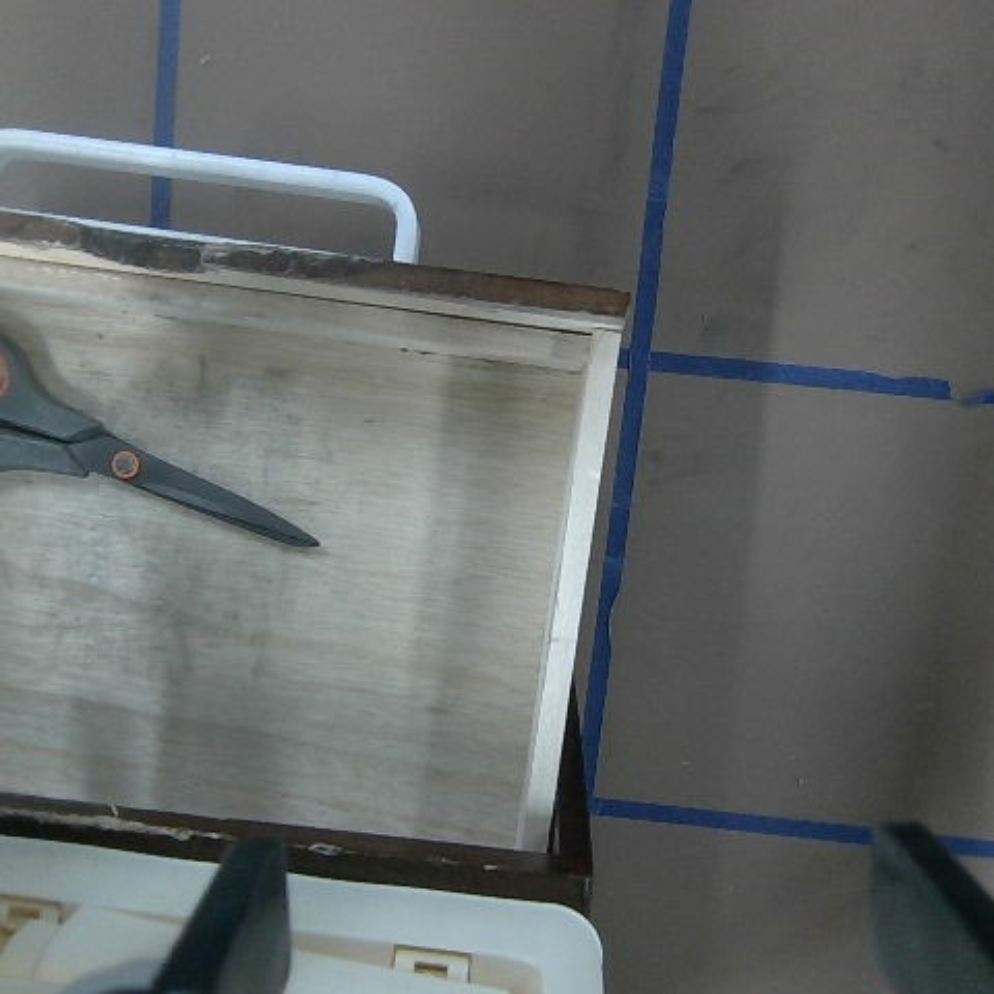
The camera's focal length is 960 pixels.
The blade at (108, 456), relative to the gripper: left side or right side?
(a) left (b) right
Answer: (a) left
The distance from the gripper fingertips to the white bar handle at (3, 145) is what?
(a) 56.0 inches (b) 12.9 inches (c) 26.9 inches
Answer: (b) 12.9 inches
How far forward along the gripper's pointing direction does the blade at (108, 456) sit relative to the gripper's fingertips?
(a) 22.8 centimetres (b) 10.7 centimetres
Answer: (a) 22.8 centimetres
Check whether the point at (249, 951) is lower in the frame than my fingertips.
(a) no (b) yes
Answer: (b) yes
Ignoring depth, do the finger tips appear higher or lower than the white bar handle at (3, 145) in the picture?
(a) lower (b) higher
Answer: (a) lower
